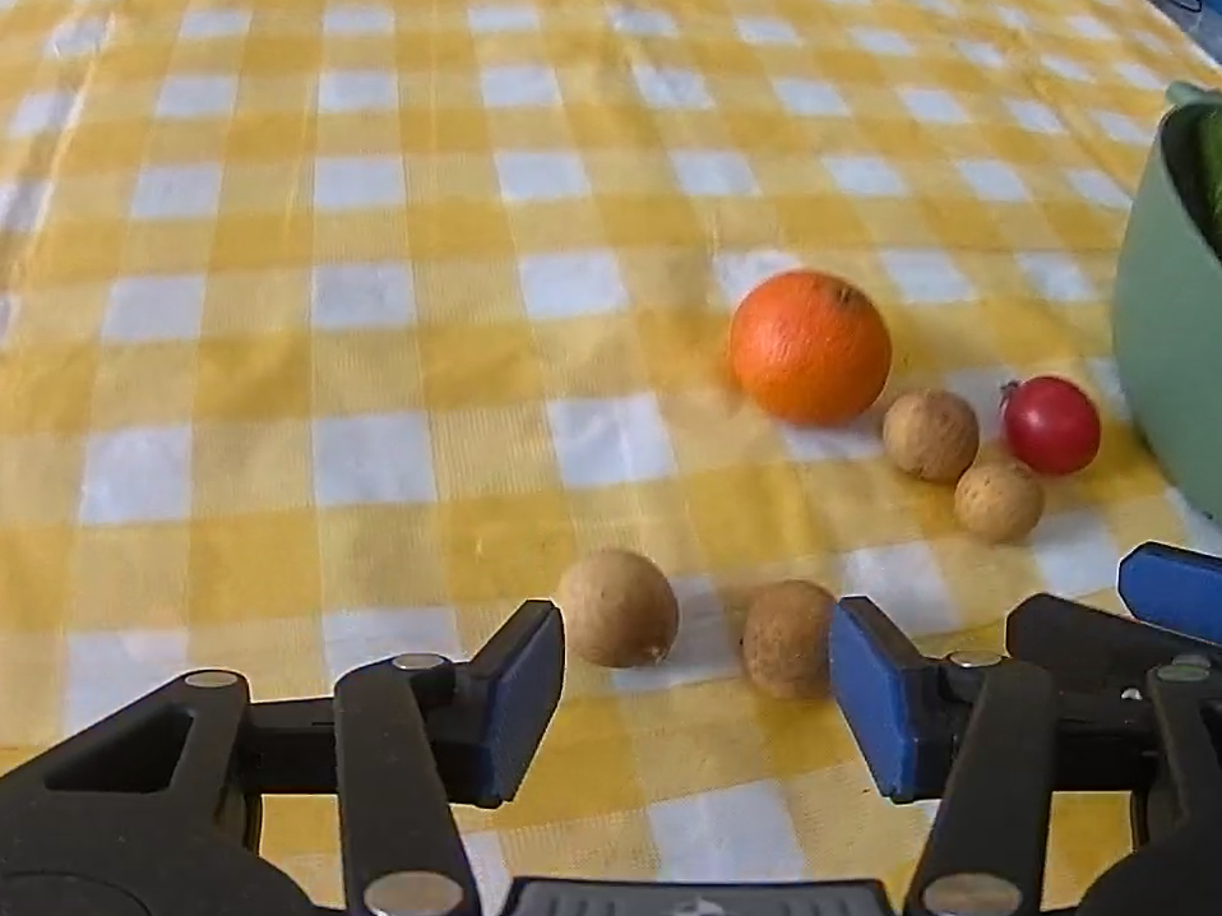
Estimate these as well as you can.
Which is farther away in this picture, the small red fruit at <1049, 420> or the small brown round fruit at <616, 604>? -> small red fruit
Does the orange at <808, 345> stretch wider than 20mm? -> yes
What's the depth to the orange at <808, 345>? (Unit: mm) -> 252
